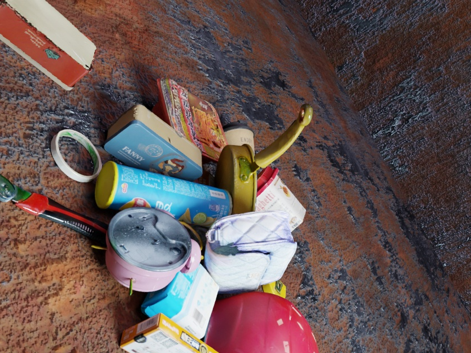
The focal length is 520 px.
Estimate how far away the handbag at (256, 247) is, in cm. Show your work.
Edge pixels: (204, 252), (295, 251)
Actual span ≈ 14.3 cm
Span in pixels = √((295 − 204)² + (252 − 251)²) = 91 px
Depth = focal length × actual span / span in pixels = 520 × 14.3 / 91 = 81.7 cm
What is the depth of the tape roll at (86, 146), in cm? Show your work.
Edge pixels: (57, 133), (94, 178)
Actual span ≈ 8.9 cm
Span in pixels = √((94 − 57)² + (178 − 133)²) = 58 px
Depth = focal length × actual span / span in pixels = 520 × 8.9 / 58 = 79.8 cm
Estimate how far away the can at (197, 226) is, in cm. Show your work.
Edge pixels: (213, 177), (191, 237)
Actual span ≈ 11.7 cm
Span in pixels = √((213 − 191)² + (237 − 177)²) = 64 px
Depth = focal length × actual span / span in pixels = 520 × 11.7 / 64 = 95.1 cm
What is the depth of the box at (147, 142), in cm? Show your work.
Edge pixels: (116, 121), (193, 181)
Actual span ≈ 16.9 cm
Span in pixels = √((193 − 116)² + (181 − 121)²) = 98 px
Depth = focal length × actual span / span in pixels = 520 × 16.9 / 98 = 89.7 cm
